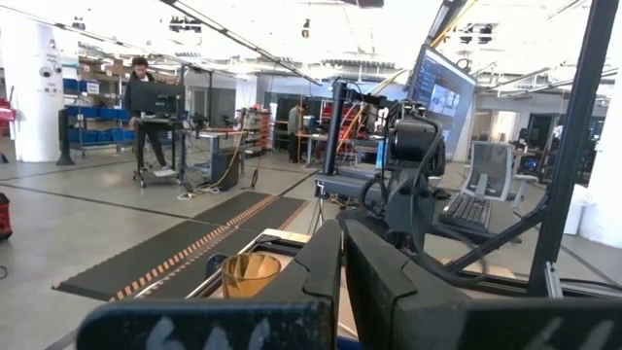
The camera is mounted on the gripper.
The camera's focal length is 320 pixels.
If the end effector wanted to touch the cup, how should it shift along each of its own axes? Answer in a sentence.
Expressed in the hand's own frame, the displacement to the cup is 114 millimetres to the left, 261 millimetres down and 337 millimetres forward.
